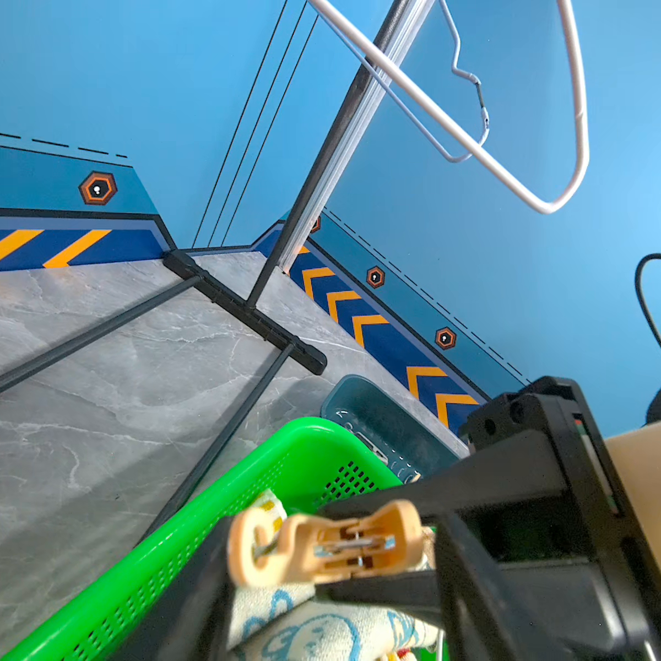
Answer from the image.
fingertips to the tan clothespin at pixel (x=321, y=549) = 0.006 metres
